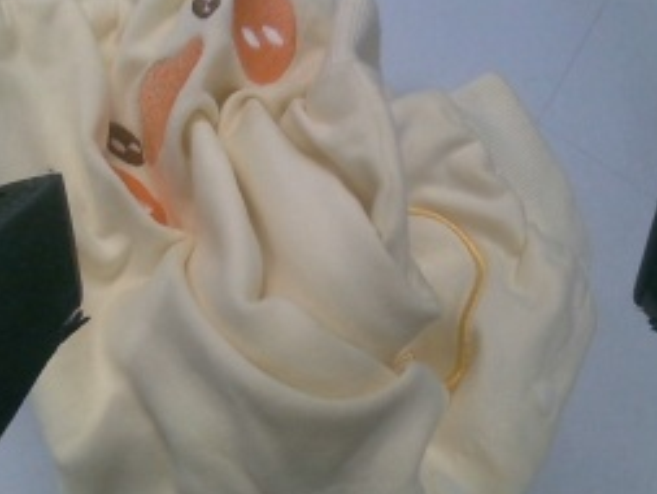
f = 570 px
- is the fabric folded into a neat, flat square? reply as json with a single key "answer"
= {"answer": "no"}
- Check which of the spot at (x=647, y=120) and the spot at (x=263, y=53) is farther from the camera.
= spot at (x=647, y=120)
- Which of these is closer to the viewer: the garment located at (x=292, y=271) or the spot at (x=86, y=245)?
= garment located at (x=292, y=271)
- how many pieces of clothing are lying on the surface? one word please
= one
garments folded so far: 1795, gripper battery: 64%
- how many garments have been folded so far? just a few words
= 1795 garments
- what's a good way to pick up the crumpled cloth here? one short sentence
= pinch a raised fold from both sides and lift it slowly.
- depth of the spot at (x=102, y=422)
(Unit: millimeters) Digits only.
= 128
